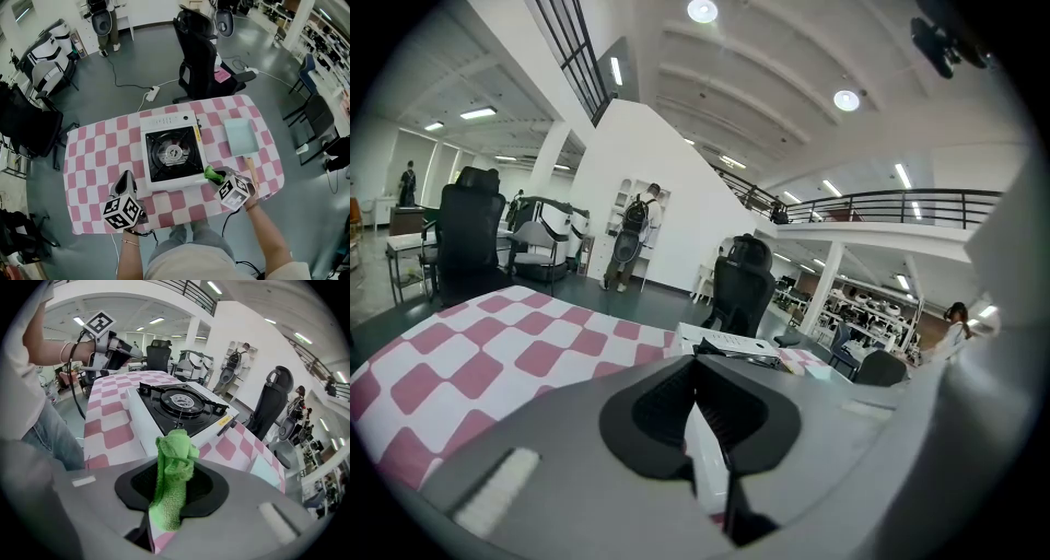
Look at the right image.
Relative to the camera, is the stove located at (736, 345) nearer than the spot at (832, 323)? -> yes
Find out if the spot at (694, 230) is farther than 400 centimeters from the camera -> no
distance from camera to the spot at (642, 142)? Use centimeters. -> I'd estimate 255.3 centimeters.
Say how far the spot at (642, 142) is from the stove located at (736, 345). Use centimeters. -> My estimate is 368.4 centimeters.
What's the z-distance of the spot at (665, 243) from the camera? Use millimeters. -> 3128 millimeters, roughly.
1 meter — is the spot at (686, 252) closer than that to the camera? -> no
